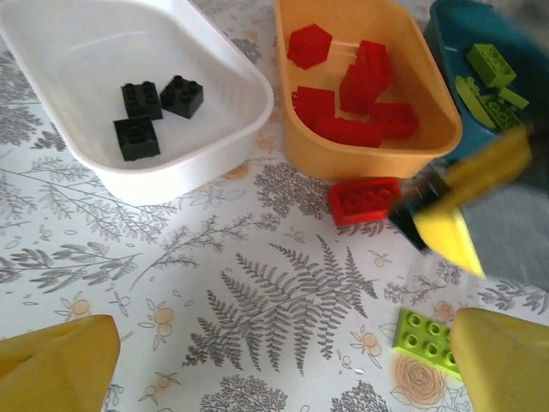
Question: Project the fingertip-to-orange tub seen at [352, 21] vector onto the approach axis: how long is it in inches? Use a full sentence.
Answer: The axial distance from the jaws to the orange tub seen at [352, 21] is 15.9 inches.

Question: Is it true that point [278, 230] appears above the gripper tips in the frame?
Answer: Yes.

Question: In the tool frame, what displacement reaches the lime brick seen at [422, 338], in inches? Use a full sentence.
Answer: Move the gripper 4.3 inches right, 5.1 inches down and 4.5 inches forward.

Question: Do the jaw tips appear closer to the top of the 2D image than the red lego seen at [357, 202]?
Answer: No.

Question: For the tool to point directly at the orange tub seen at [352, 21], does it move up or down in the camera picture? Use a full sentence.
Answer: The gripper, to aim squarely at the orange tub seen at [352, 21], must move in the image up.

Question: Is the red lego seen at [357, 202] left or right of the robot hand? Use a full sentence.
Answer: To grasp the red lego seen at [357, 202], the jaws have to slide right.

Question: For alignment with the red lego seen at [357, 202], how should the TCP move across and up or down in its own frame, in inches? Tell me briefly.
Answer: It's 2.7 inches right and 2.1 inches down.

